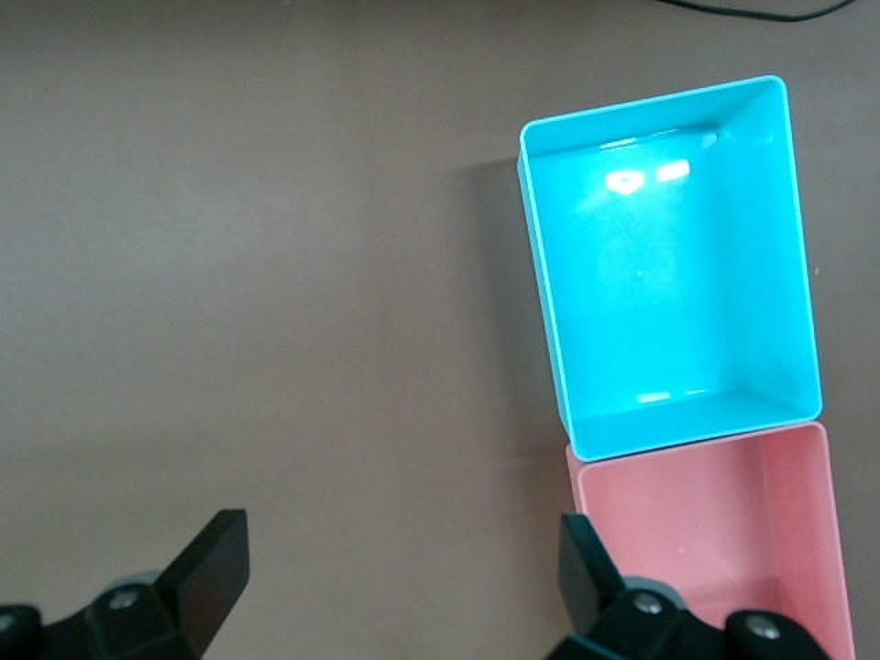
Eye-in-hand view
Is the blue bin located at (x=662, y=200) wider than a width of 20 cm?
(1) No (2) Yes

2

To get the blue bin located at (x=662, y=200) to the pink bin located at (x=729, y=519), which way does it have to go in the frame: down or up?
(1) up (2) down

2

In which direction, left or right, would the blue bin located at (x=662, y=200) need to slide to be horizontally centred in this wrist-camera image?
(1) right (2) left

2

